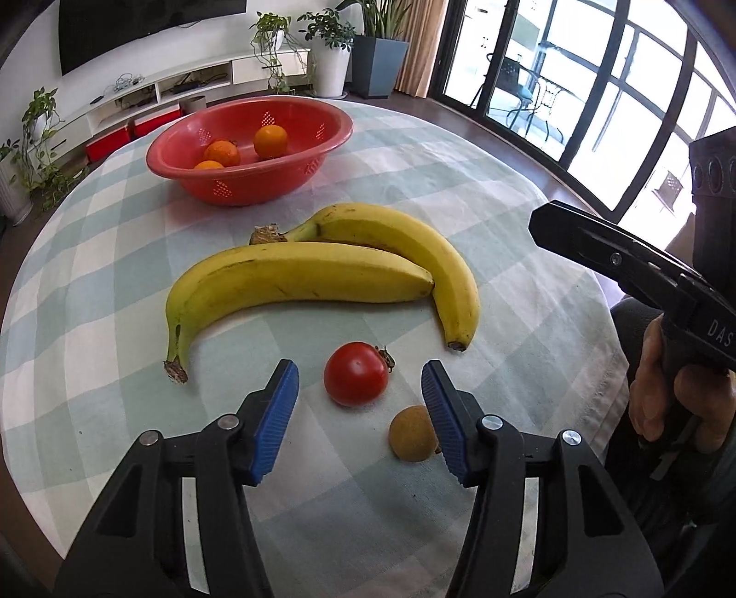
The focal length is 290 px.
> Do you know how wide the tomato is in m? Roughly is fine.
0.03
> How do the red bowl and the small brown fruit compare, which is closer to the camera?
small brown fruit
